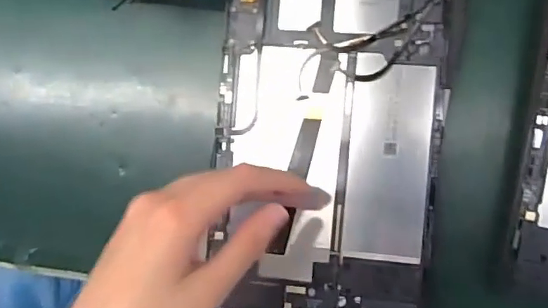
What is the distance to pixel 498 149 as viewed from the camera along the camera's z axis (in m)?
0.343

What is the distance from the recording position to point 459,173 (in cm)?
35.3

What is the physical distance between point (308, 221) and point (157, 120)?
0.139 meters

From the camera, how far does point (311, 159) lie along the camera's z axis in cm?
34.8

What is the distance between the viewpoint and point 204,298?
0.793 ft

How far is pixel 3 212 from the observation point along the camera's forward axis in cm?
42.3

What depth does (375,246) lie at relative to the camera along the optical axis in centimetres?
33.8

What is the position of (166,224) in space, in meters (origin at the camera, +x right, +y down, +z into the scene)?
(-0.047, 0.031, 0.229)

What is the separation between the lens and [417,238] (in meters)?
0.331

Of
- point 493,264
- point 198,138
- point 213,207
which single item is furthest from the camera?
point 198,138

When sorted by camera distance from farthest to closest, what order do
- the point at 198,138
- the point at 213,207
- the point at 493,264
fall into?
1. the point at 198,138
2. the point at 493,264
3. the point at 213,207

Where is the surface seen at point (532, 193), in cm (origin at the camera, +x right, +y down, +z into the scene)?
(16.6, 2.5, 31.4)

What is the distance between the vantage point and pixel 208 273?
24.1 cm

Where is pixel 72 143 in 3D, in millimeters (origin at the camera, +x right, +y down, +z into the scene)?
(-156, -8, 412)

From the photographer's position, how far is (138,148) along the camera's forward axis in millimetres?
397

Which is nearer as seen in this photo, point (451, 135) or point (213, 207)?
point (213, 207)

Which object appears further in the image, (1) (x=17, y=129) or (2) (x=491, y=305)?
(1) (x=17, y=129)

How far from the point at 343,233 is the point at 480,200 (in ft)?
0.325

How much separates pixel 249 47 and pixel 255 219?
0.149 m

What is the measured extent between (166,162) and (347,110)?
14.3cm

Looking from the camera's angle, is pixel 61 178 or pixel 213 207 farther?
pixel 61 178

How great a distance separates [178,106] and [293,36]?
0.105 metres
